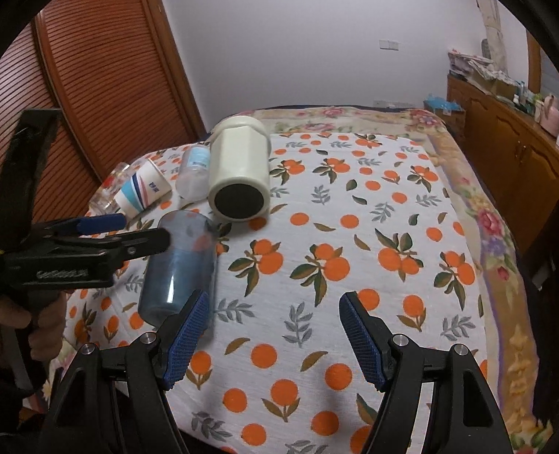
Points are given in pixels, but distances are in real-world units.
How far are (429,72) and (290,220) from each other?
2243 millimetres

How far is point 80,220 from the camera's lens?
15.4 cm

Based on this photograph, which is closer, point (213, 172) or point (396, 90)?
point (213, 172)

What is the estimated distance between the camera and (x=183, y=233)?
0.623 ft

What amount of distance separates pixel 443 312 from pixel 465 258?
0.240ft

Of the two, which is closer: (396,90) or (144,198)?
(144,198)

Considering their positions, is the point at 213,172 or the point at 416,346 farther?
the point at 213,172

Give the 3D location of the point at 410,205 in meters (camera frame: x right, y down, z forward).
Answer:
(0.159, -0.027, 0.242)

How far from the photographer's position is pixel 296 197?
0.934 ft

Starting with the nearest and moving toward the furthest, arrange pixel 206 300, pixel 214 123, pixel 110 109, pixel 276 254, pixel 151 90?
pixel 206 300, pixel 276 254, pixel 110 109, pixel 151 90, pixel 214 123

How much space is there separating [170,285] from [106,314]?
5.72 inches

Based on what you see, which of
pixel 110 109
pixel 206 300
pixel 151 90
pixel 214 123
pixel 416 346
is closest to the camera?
pixel 416 346

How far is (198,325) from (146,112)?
123.4 cm

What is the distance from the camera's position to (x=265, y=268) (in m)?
0.218

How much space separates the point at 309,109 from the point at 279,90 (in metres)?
0.872

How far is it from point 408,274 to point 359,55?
210.2cm

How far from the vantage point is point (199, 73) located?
1855 millimetres

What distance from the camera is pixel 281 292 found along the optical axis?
0.197 m

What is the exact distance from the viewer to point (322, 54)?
155.4 centimetres

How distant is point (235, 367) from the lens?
0.506 feet

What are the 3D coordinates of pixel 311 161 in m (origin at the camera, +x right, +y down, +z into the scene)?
(0.049, -0.101, 0.337)

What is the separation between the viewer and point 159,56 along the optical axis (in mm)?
883

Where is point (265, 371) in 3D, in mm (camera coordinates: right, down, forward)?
(-10, 112, 149)
